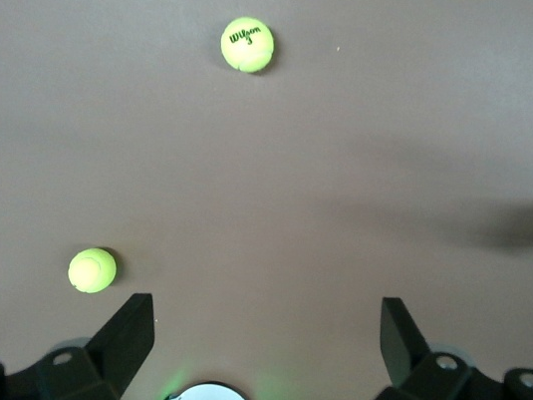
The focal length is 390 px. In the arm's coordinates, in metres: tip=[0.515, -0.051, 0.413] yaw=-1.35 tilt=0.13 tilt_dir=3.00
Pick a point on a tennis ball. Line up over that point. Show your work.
Tennis ball: pixel (247, 39)
Where the gripper would land: (297, 156)
Offset right in the picture ≈ -0.056 m
Offset up in the picture ≈ 0.159 m
Picture right, in the arm's axes = (cos(yaw), sin(yaw)) = (cos(-1.35), sin(-1.35)) = (0.219, -0.976)
Picture up, in the arm's axes = (-sin(yaw), cos(yaw)) = (0.976, 0.219)
Move = offset right · picture right + offset up · picture up = -0.056 · (0.219, -0.976) + 0.159 · (0.976, 0.219) = (0.143, 0.089) m
Target = tip + move = (0.515, -0.051) + (0.143, 0.089) = (0.658, 0.038) m
Length of the move = √(0.143² + 0.089²) = 0.168 m
Lined up before the move (within 0.02 m)? 0.168 ≥ 0.02, so no
